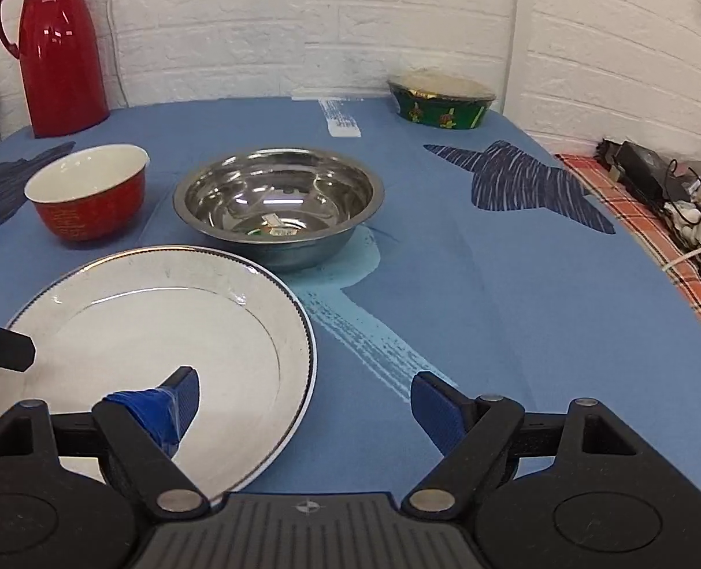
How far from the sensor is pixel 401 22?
0.594 metres

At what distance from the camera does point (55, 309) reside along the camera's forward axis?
0.212 m

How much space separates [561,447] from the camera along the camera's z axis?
0.235 feet

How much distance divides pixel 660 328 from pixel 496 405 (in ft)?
0.863

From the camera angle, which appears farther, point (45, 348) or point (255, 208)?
point (255, 208)

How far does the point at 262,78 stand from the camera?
0.635 meters

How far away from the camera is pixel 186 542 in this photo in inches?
1.80

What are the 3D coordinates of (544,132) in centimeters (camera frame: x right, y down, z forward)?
(37.2, -28.1, 72.4)

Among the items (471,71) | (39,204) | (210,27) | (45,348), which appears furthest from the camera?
(471,71)

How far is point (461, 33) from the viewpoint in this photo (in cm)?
60.8

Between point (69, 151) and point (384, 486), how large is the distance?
1.832 ft

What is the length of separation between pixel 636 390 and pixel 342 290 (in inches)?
8.00

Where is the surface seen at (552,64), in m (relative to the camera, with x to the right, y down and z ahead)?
(0.373, -0.386, 0.640)

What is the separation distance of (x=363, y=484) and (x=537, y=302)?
0.176m

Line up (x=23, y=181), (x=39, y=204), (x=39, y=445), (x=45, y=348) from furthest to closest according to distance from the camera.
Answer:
1. (x=23, y=181)
2. (x=39, y=204)
3. (x=45, y=348)
4. (x=39, y=445)

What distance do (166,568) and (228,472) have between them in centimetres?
12.6

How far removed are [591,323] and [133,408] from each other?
0.279 metres

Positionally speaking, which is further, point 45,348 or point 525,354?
point 525,354

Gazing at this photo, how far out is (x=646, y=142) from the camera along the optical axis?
736 mm

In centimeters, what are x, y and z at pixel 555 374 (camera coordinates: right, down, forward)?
(12.1, 5.3, 23.0)

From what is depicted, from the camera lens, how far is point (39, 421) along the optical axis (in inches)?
2.68

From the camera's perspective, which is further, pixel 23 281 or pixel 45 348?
pixel 23 281

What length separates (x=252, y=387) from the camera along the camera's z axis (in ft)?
0.662
